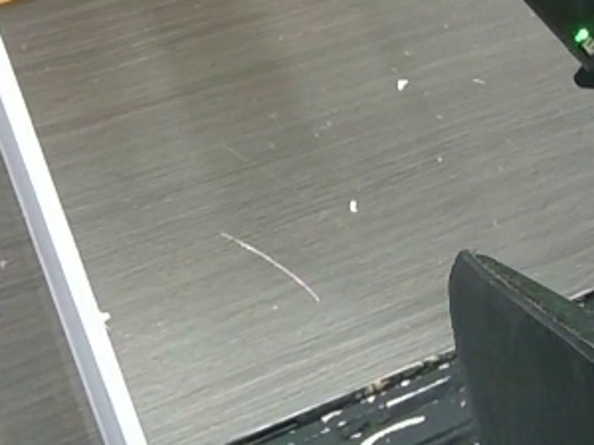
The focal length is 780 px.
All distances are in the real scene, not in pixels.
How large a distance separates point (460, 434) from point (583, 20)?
34.5cm

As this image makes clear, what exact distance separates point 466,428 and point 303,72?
270 millimetres

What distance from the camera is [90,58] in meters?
0.521

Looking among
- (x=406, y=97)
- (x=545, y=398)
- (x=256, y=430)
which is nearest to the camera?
(x=545, y=398)

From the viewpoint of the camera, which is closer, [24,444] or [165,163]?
[24,444]

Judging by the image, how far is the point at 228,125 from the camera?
1.766 feet

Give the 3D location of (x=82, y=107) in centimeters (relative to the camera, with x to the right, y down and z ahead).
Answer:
(-14.5, -7.8, 51.1)

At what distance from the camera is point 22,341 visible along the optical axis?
466 mm

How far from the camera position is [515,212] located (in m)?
0.586

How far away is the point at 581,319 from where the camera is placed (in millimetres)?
111

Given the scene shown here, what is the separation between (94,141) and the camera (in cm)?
50.8

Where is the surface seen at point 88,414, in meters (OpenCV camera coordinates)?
(-0.126, 0.116, 0.467)

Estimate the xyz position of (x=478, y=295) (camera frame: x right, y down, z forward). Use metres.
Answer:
(0.031, 0.012, 0.138)

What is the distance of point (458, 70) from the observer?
23.78 inches

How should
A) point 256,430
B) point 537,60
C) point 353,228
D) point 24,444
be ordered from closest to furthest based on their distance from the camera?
point 24,444, point 256,430, point 353,228, point 537,60

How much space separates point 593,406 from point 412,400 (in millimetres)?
442

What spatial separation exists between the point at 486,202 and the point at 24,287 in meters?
0.330

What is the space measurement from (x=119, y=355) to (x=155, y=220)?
0.090m

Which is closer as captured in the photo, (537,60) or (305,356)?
(305,356)

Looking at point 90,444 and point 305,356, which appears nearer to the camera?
point 90,444

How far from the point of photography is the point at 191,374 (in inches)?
19.31

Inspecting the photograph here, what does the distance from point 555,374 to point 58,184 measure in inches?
17.03

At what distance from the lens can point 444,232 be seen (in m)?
0.566
